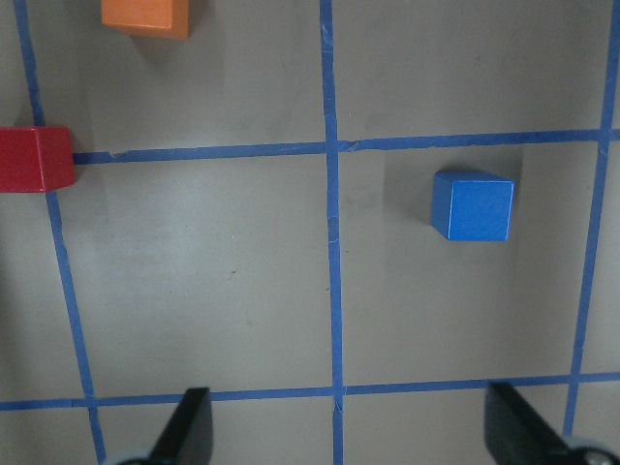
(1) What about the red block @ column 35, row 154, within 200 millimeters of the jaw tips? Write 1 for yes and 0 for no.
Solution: 0
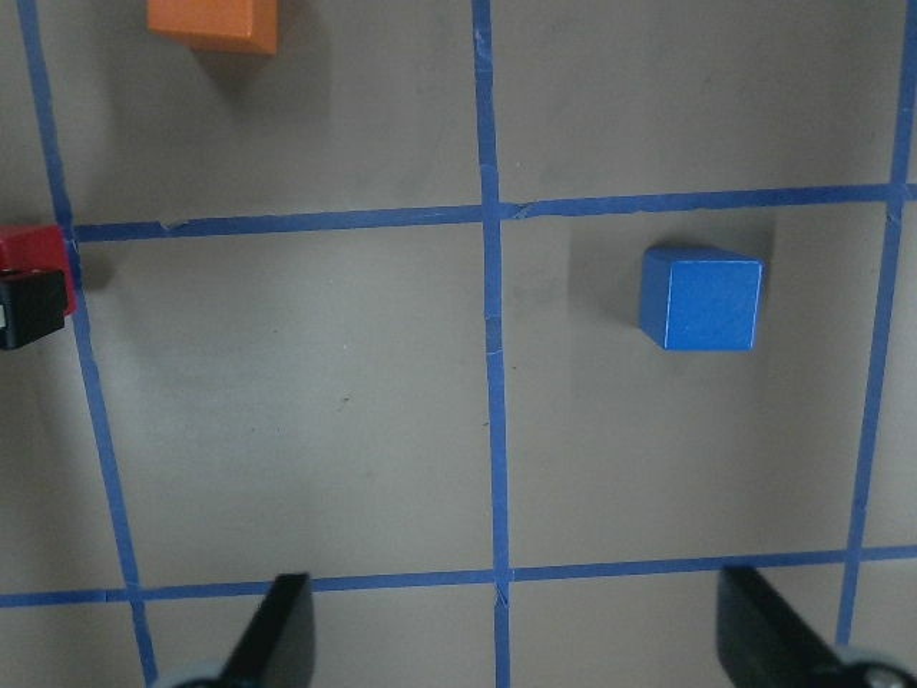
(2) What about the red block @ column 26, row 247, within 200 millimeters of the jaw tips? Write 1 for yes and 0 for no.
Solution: 0
